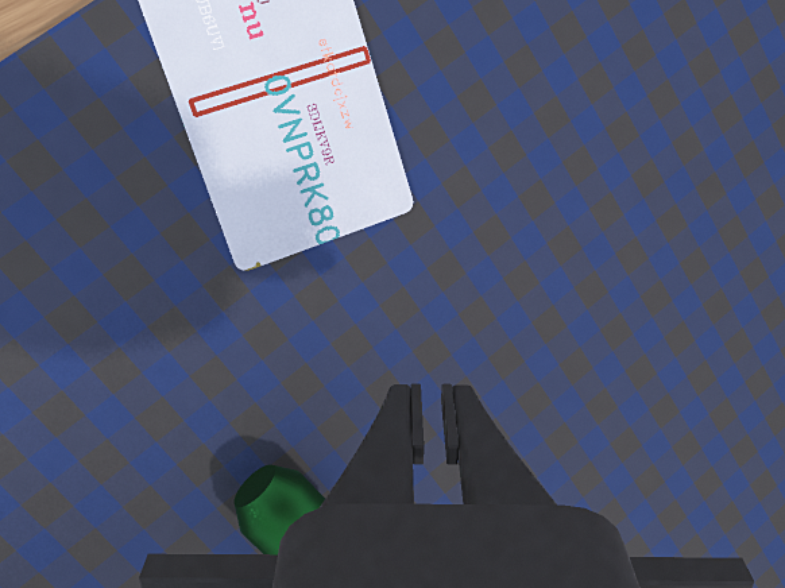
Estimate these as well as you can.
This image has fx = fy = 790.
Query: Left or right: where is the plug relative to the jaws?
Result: left
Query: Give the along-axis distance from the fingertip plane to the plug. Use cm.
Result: 0.6 cm
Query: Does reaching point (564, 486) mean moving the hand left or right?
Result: right
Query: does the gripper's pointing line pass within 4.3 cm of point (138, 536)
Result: nope
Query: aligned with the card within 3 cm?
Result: nope
